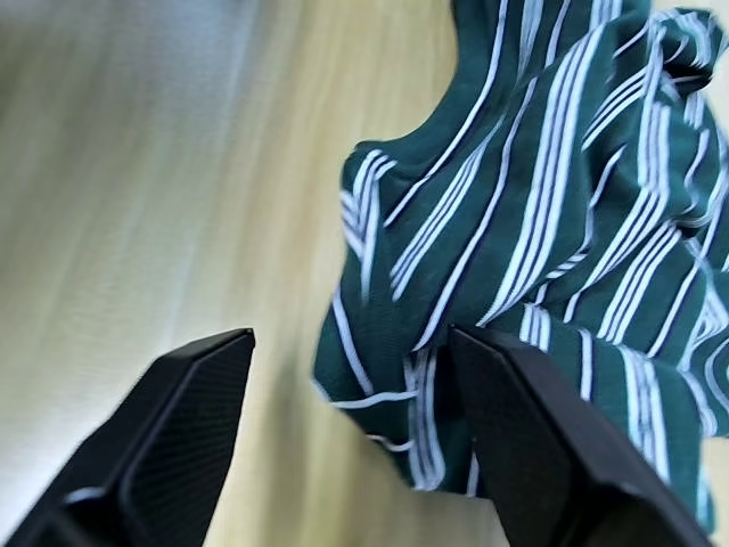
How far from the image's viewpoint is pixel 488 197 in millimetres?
132

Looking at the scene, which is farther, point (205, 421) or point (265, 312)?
point (265, 312)

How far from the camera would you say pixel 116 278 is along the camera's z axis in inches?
4.61

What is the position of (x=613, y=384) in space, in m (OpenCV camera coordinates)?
(0.086, 0.032, 0.120)

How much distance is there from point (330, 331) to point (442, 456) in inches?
2.18

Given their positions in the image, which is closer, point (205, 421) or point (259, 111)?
point (205, 421)

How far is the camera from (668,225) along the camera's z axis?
150mm

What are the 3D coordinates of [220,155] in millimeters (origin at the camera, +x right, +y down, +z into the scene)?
(-56, -54, 135)

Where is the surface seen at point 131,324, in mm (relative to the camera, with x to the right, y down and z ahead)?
(-78, 10, 115)

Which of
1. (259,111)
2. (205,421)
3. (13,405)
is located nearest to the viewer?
(205,421)

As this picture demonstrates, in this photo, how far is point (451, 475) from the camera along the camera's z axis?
0.374 feet

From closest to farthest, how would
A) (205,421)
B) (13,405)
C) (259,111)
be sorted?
(205,421) → (13,405) → (259,111)

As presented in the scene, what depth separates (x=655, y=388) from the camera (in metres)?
0.122

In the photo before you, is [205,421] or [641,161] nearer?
[205,421]

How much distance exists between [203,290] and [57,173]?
63 millimetres

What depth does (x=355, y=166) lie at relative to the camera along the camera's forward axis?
5.52 inches

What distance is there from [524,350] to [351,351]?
5.8cm

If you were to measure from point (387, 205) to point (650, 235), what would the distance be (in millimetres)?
113

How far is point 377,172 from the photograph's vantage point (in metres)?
0.138

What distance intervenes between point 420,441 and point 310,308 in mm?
59

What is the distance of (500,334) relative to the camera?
83mm

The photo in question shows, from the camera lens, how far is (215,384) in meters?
0.075

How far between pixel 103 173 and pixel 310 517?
0.453ft
